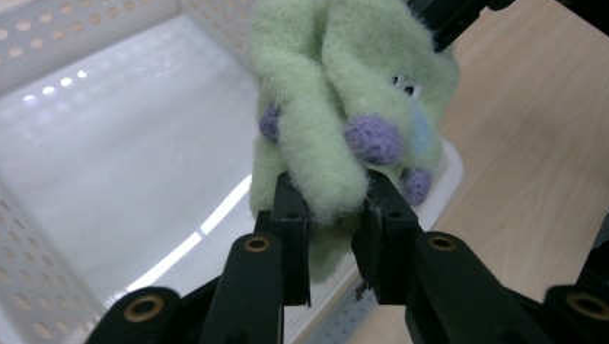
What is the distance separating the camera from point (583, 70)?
37.2cm

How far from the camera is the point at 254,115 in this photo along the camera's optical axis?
0.268 metres

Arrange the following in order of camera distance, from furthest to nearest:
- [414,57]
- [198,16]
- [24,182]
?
[198,16], [24,182], [414,57]

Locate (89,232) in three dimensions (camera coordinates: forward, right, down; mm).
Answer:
(206, -141, 40)

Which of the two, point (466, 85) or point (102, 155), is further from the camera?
point (466, 85)

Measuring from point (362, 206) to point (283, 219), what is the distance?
0.075 feet

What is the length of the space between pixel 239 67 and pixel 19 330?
233 mm

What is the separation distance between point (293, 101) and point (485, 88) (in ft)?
1.048

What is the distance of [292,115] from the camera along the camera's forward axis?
0.281 ft

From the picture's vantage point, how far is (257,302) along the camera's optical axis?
53 mm

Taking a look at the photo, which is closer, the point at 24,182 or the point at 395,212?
the point at 395,212

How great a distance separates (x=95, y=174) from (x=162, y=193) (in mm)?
49

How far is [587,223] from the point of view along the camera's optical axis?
281 millimetres

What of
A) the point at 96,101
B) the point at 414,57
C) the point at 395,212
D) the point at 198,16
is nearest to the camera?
the point at 395,212

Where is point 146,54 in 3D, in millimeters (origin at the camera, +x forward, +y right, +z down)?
(273, -138, -102)

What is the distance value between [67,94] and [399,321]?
30.0 centimetres

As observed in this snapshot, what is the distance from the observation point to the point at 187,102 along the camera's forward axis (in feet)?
0.856

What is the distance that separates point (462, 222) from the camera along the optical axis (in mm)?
259

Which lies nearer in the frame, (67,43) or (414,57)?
(414,57)

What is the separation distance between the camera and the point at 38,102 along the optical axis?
0.777 ft

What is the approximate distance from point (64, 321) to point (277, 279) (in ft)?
0.489

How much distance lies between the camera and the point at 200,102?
26.3cm

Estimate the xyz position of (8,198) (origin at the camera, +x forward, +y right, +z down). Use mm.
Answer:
(202, -191, 17)
